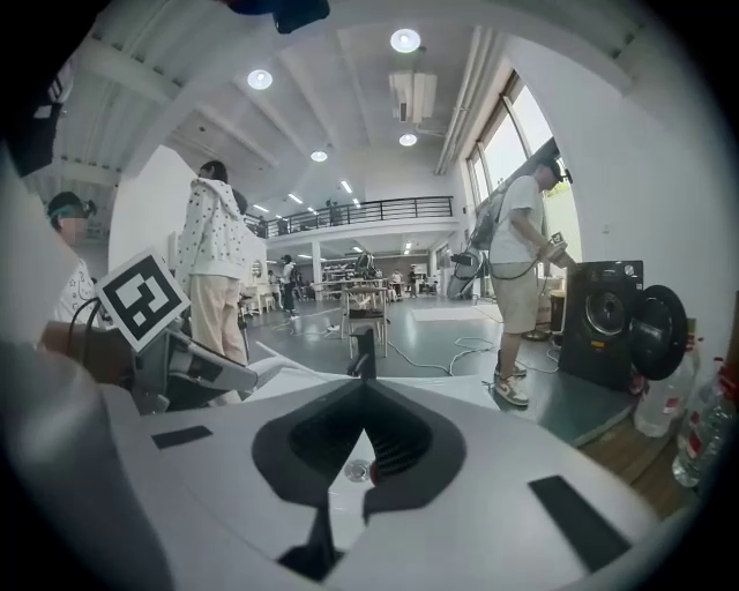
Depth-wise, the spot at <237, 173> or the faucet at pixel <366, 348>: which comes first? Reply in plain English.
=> The faucet at pixel <366, 348> is nearer the lens.
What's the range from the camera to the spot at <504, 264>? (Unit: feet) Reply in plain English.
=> Its depth is about 2.8ft.
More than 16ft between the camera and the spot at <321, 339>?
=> No
